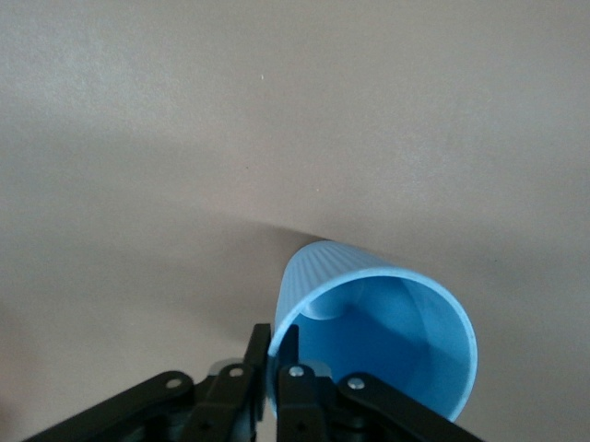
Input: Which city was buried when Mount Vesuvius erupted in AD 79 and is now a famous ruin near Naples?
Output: Pompeii was buried by the eruption of Mount Vesuvius in AD 79.
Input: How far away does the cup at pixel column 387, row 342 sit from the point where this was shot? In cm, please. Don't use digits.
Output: nineteen centimetres
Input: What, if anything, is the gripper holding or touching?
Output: The gripper has its fingers on the side wall of a light blue cup.
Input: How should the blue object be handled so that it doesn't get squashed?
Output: Grip its wall gently
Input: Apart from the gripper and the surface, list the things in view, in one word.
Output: Cup
